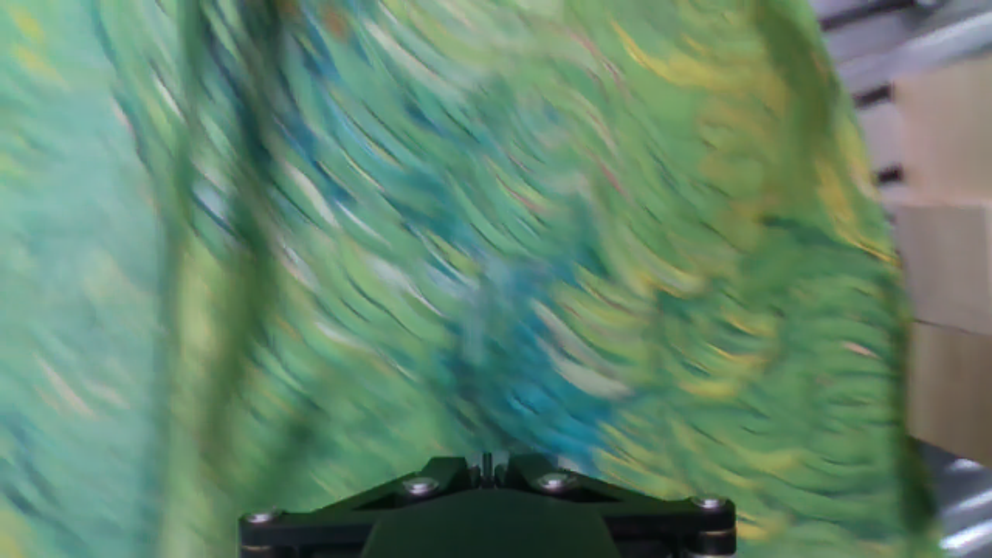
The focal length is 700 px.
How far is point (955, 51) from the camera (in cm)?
34.1
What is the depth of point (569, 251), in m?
0.32
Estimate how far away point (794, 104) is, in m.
0.33
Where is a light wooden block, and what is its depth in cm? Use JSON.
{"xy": [949, 396], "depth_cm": 32.9}
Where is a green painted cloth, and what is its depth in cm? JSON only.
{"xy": [411, 230], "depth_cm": 30.8}
